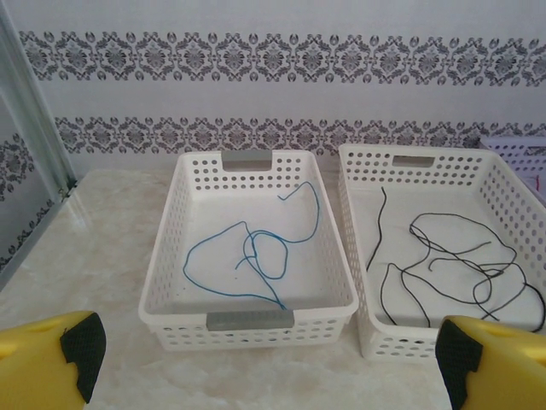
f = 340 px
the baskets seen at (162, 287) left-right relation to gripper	Left.
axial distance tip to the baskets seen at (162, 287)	227 millimetres.
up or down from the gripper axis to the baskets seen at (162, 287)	Down.
